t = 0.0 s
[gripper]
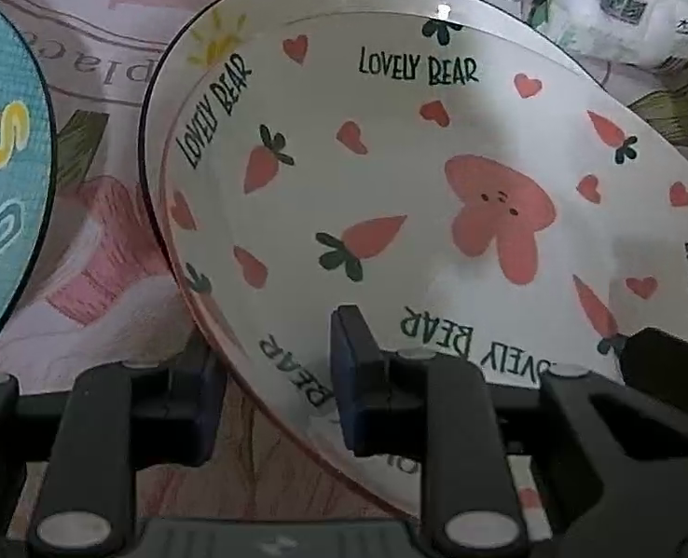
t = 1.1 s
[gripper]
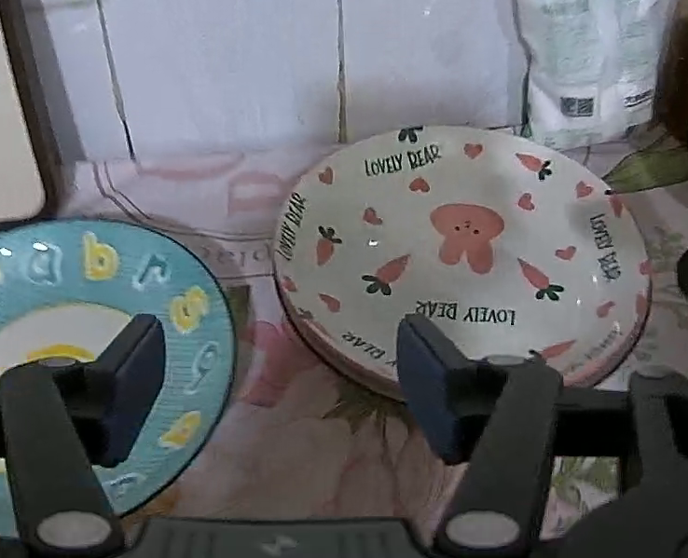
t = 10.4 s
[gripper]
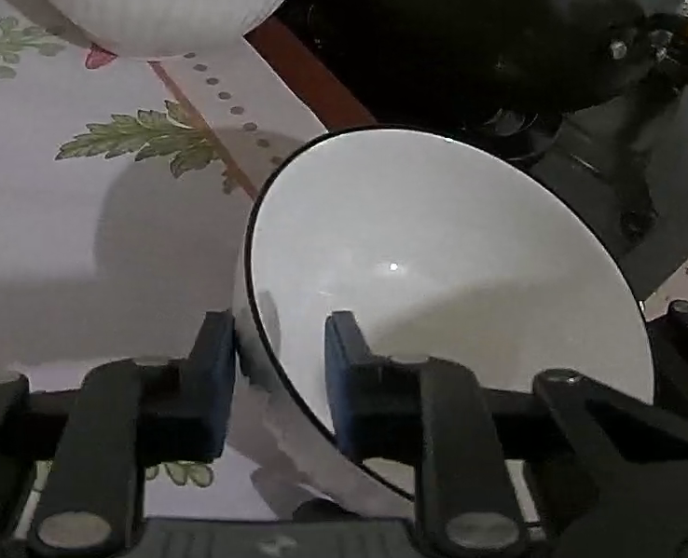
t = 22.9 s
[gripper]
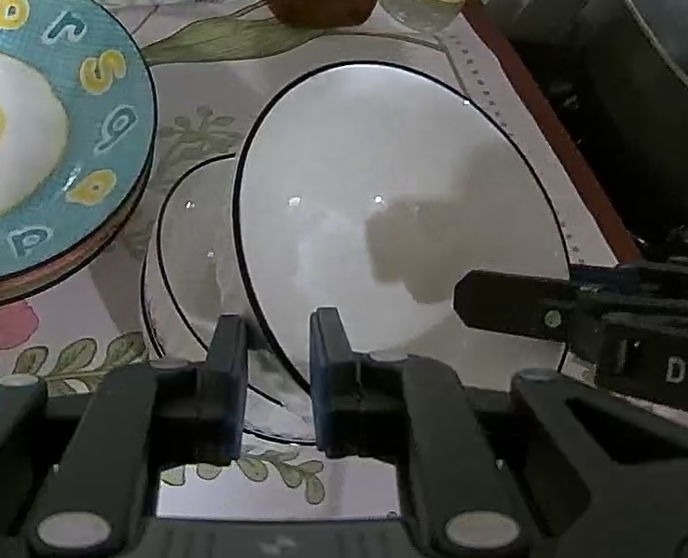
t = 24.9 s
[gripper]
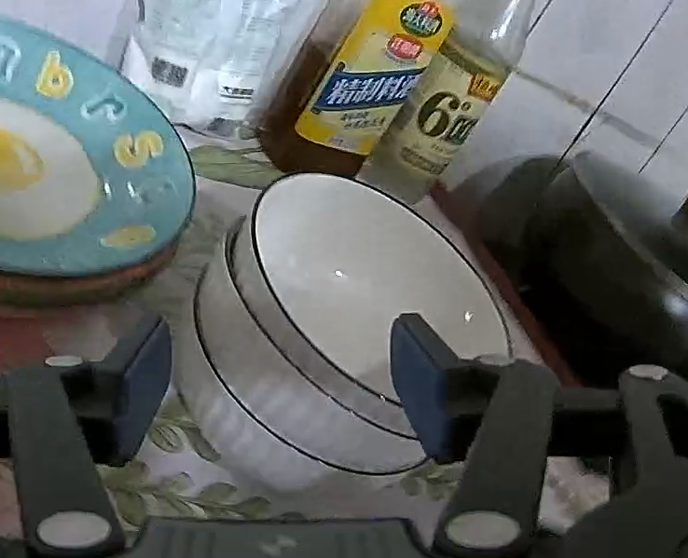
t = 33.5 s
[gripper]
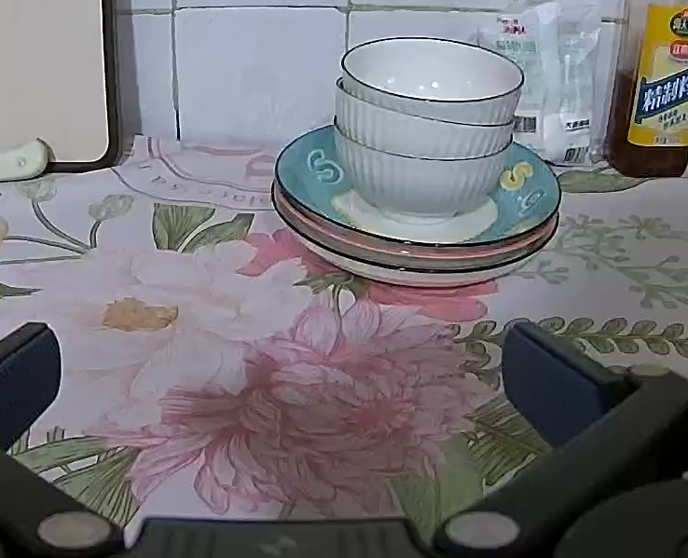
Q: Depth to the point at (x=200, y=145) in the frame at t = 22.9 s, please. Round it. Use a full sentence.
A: The distance between the lens and the point at (x=200, y=145) in the frame at t = 22.9 s is 37 centimetres.
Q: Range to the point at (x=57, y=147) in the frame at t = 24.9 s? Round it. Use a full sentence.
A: The camera sees the point at (x=57, y=147) in the frame at t = 24.9 s at a depth of 34 centimetres.
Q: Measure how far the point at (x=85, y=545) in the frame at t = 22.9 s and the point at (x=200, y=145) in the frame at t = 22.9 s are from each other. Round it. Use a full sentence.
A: distance from the point at (x=85, y=545) in the frame at t = 22.9 s to the point at (x=200, y=145) in the frame at t = 22.9 s is roughly 33 centimetres
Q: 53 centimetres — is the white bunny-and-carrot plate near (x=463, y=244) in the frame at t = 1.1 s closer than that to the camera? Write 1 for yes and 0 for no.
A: 1
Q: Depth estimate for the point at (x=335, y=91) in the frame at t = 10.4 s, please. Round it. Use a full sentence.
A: The photo places the point at (x=335, y=91) in the frame at t = 10.4 s at a depth of 30 centimetres.
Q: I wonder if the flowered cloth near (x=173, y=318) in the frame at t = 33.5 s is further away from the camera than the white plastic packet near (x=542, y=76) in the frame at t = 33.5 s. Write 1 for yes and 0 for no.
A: 0
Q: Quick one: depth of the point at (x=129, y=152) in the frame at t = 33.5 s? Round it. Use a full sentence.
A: In camera coordinates, the point at (x=129, y=152) in the frame at t = 33.5 s has a depth of 59 centimetres.
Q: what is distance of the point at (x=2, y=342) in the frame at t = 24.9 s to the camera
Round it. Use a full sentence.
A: The depth of the point at (x=2, y=342) in the frame at t = 24.9 s is 26 centimetres.
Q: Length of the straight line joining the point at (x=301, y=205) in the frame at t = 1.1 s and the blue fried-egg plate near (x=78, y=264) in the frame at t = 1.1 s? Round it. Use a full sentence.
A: The point at (x=301, y=205) in the frame at t = 1.1 s and the blue fried-egg plate near (x=78, y=264) in the frame at t = 1.1 s are 14 centimetres apart.
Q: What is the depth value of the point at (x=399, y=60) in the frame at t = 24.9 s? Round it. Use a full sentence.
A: Measured from the camera, the point at (x=399, y=60) in the frame at t = 24.9 s is 48 centimetres away.
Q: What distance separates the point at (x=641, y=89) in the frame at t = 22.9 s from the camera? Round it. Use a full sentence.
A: The camera sees the point at (x=641, y=89) in the frame at t = 22.9 s at a depth of 46 centimetres.
